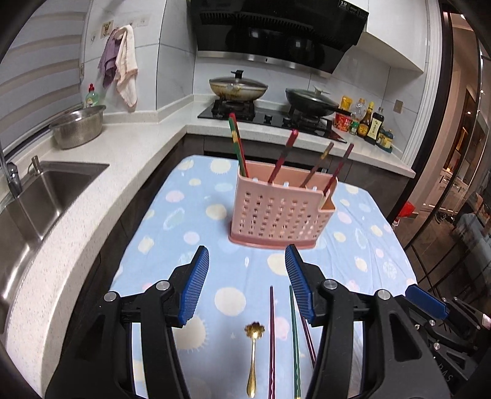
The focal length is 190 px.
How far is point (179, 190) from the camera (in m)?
0.455
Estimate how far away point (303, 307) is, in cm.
7.5
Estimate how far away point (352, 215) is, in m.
0.481
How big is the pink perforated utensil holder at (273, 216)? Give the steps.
True size ≈ 15.7 cm
Opposite edges: (278, 248), (290, 167)
Size in the image = √((290 − 278)² + (248 − 167)²) = 82 px
